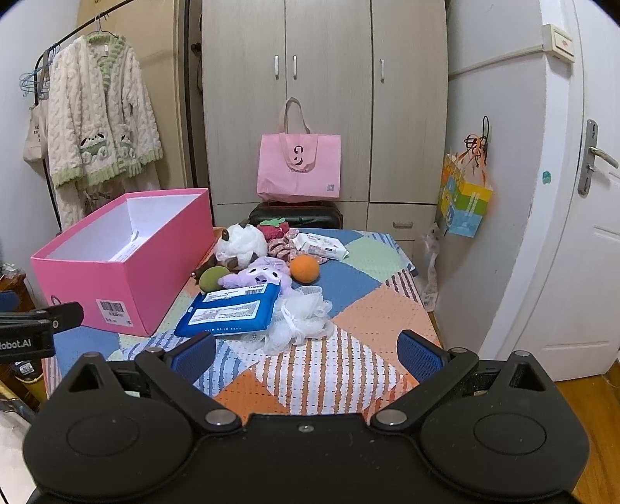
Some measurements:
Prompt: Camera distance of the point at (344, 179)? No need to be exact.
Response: About 118 cm from the camera.

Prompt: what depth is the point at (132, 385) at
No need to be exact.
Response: The depth is 8 cm.

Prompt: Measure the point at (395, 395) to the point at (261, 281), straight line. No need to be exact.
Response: Roughly 22 cm.

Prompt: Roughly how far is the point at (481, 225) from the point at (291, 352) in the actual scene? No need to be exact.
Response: Just about 85 cm.

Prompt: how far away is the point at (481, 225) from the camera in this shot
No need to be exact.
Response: 84 cm from the camera.

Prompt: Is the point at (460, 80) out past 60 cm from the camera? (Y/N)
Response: Y

